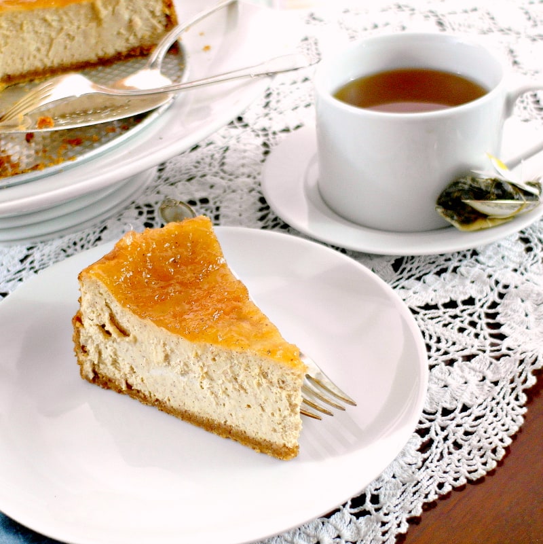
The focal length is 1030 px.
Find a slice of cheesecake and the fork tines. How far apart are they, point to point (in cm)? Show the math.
Slice of cheesecake: pixel (189, 339), depth ≈ 38.6 cm
Fork tines: pixel (322, 397), depth ≈ 38.2 cm
Gap across the image ≈ 5.4 cm
Depth gap = 38.6 − 38.2 = 0.4 cm
Distance = √(gap across the image² + depth gap²) = √(5.4² + 0.4²) = 5.4 cm
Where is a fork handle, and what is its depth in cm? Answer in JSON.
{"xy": [231, 75], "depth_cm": 49.3}
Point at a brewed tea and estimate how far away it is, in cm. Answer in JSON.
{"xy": [410, 91], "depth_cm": 48.6}
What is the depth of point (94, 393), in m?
0.405
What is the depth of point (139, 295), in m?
0.405
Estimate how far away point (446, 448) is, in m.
0.382
